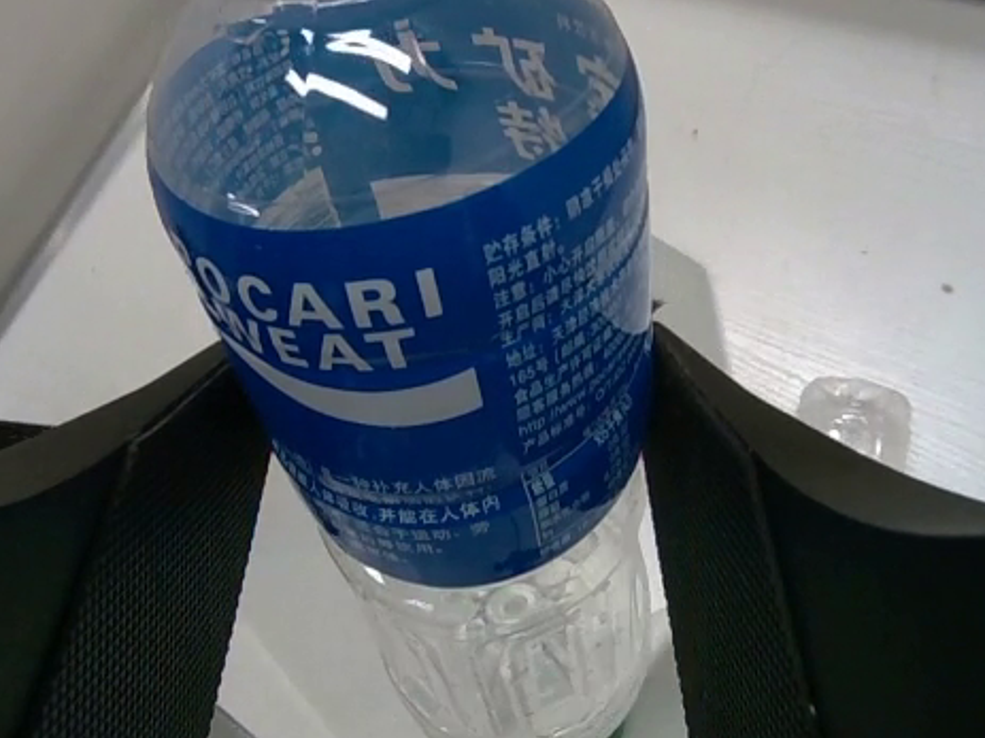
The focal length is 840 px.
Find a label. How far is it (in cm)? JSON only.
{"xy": [420, 341], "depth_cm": 9.2}
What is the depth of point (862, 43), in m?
0.63
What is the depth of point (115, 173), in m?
0.82
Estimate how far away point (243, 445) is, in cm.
12.4
